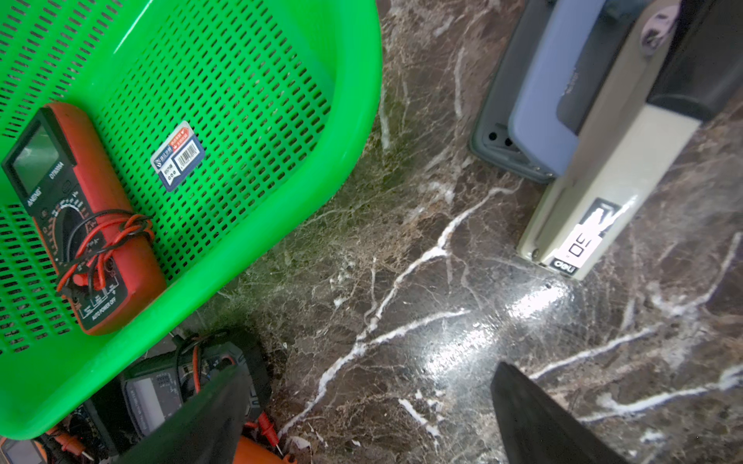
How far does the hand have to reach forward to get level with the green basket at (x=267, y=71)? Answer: 17.0 centimeters
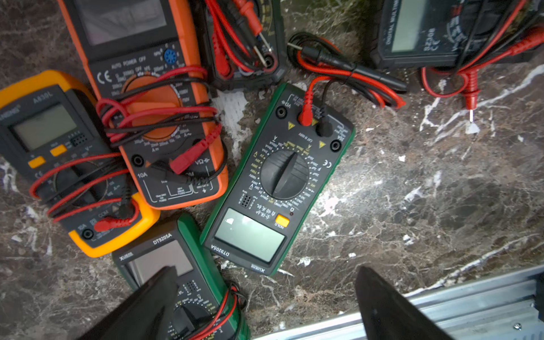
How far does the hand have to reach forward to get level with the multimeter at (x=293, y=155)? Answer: 9.2 centimeters
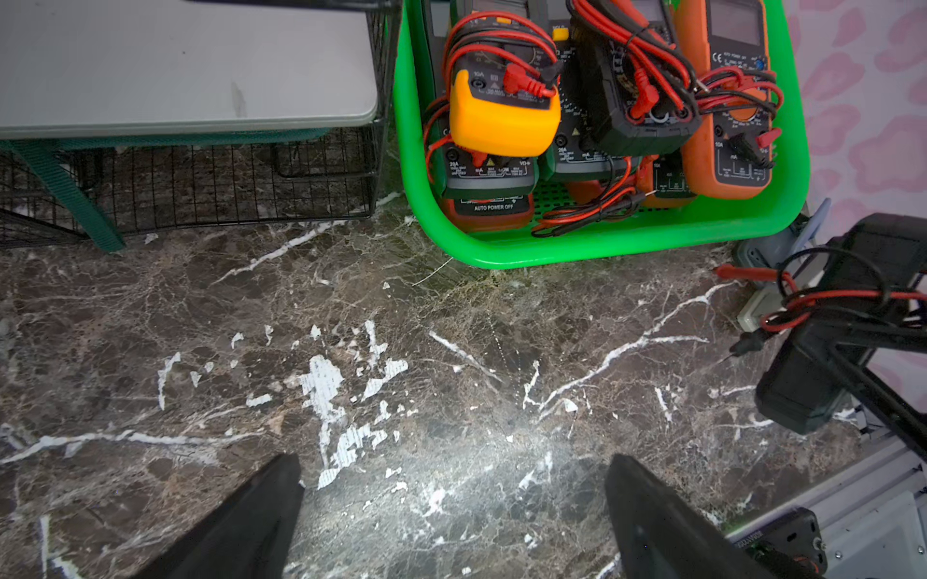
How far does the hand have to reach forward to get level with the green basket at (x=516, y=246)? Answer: 15.4 centimeters
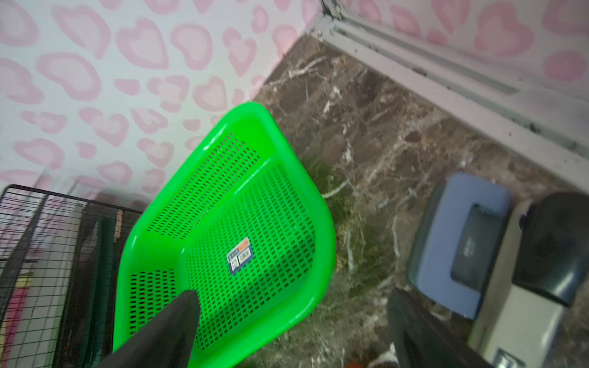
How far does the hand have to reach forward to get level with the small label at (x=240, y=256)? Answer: 18.9 centimeters
